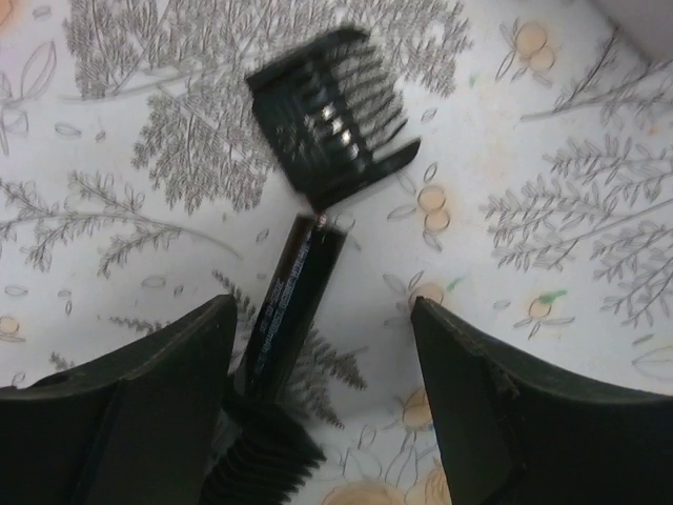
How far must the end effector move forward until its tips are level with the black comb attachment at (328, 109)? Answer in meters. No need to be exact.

Approximately 0.04 m

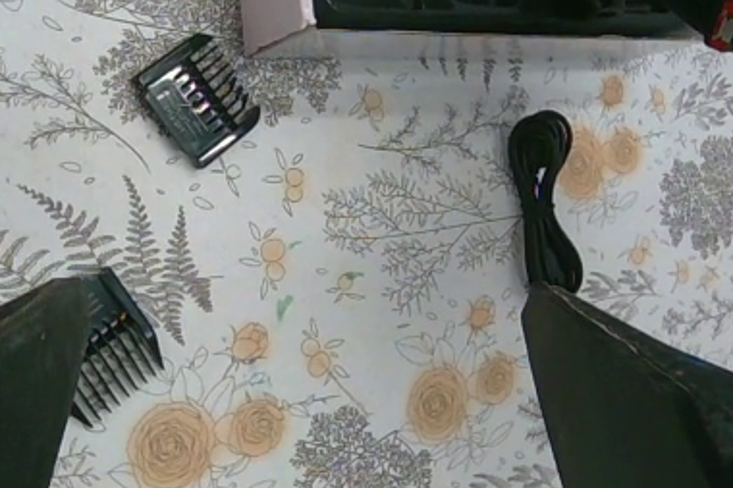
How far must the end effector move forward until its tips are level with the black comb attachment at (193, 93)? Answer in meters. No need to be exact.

Approximately 0.17 m

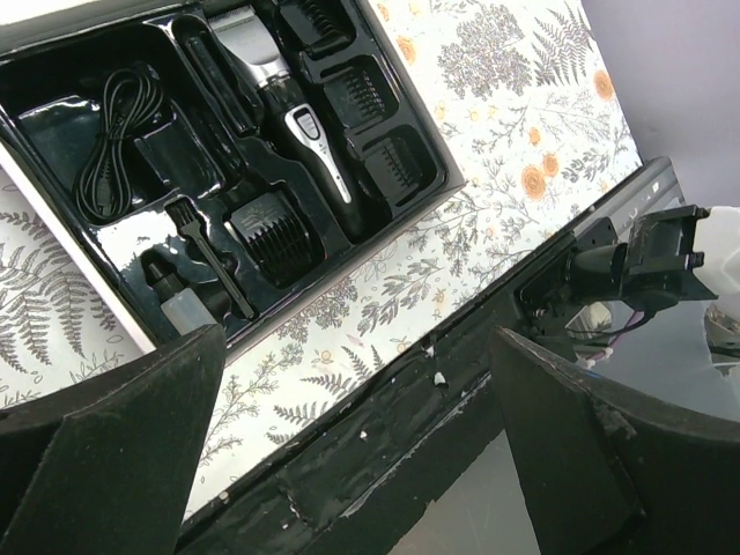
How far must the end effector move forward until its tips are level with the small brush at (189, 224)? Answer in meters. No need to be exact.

Approximately 0.12 m

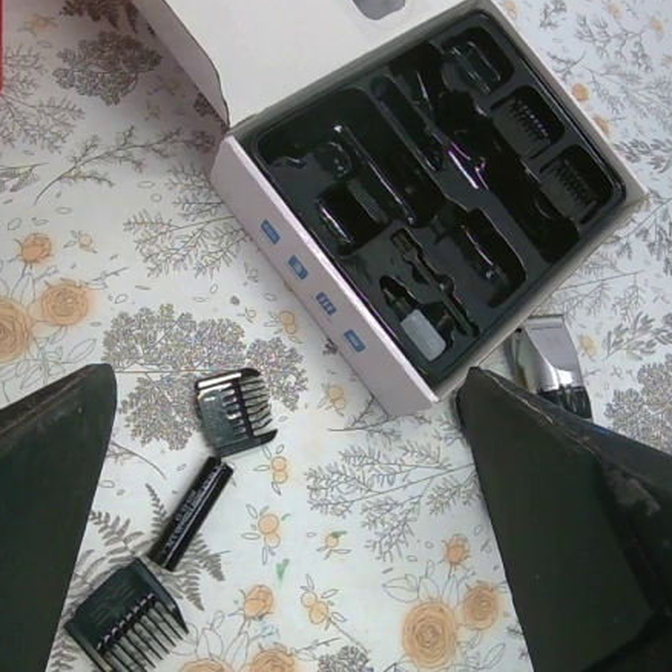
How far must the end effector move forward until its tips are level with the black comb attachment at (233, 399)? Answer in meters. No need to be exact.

Approximately 0.11 m

